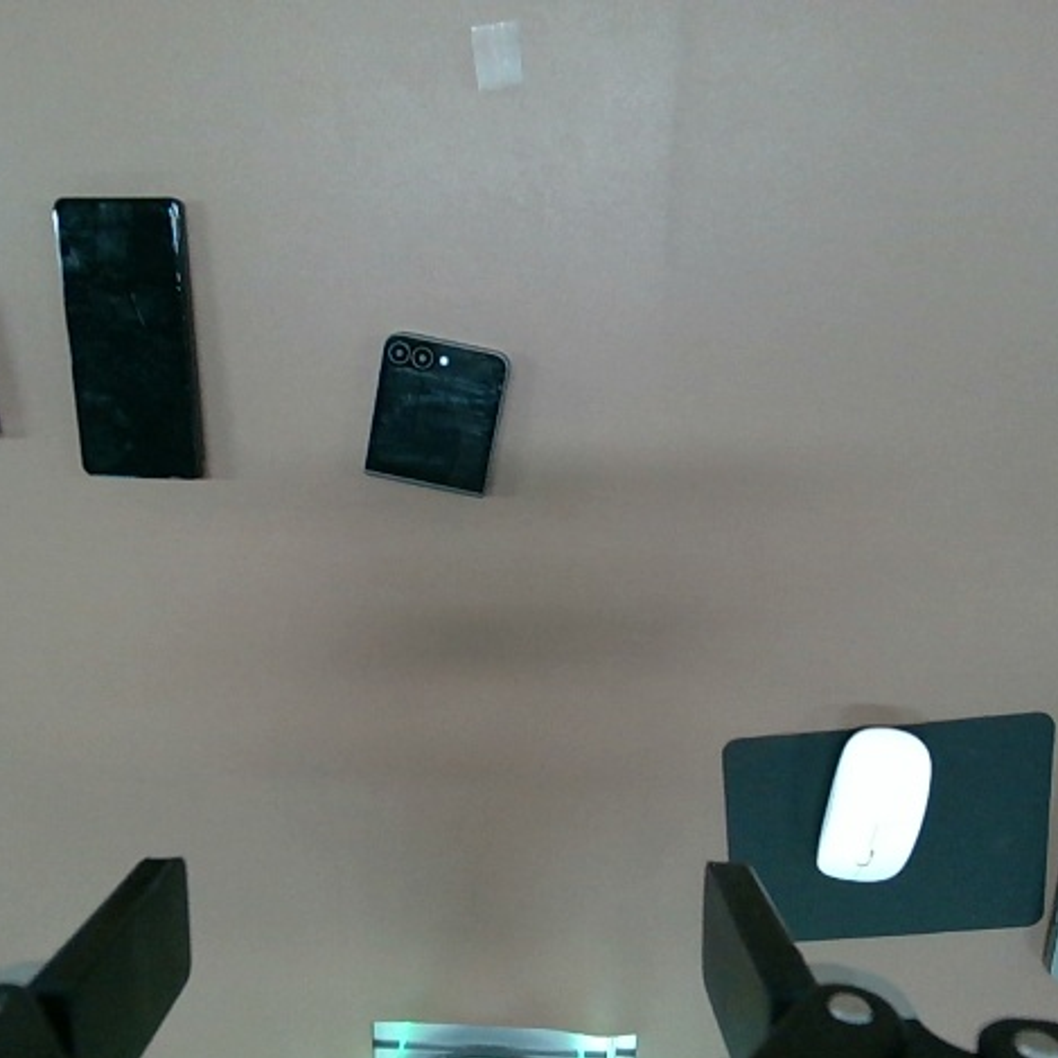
Q: The phone at column 122, row 247 — how wide is it in reality? Measure in millimetres. Return JSON.
A: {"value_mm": 74}
Q: What's the end-to-end length of the phone at column 122, row 247? Measure in millimetres. Return JSON.
A: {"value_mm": 157}
Q: How far does the camera sit from the phone at column 122, row 247? Measure in millimetres. Return JSON.
A: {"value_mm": 489}
